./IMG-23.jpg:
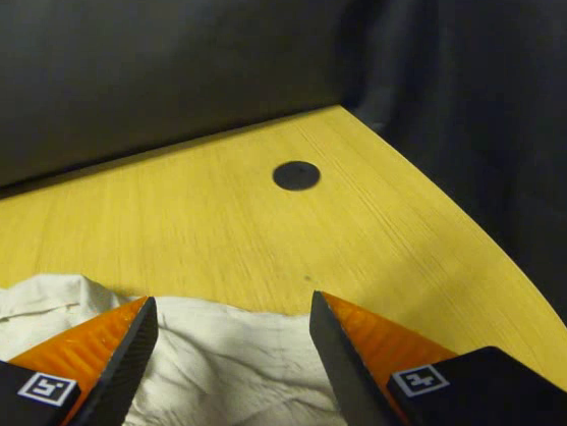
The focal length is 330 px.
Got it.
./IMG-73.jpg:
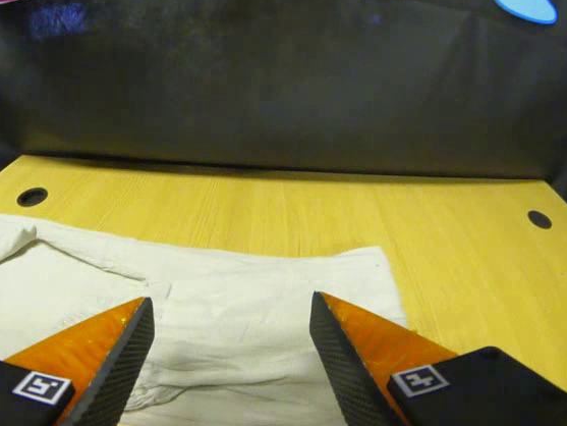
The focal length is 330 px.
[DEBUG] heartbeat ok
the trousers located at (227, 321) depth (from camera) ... 282 millimeters
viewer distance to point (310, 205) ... 472 millimeters
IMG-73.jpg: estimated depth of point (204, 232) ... 401 millimeters
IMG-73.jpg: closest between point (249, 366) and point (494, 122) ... point (249, 366)
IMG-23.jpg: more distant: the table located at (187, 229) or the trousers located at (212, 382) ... the table
